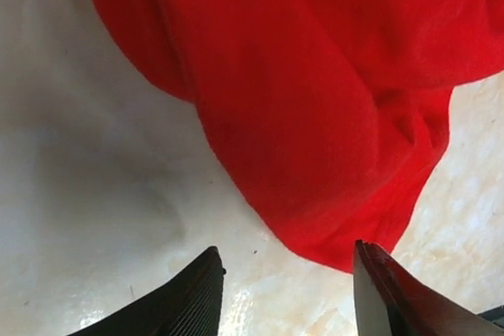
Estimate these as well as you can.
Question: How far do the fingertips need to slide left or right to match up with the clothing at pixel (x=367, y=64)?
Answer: Close to 2.1 centimeters to the right.

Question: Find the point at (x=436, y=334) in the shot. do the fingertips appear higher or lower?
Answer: In the shot, the fingertips appear higher than the point at (x=436, y=334).

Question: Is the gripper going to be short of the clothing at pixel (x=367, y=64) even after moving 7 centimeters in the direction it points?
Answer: no

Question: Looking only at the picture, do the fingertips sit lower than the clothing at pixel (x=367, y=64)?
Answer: Yes.

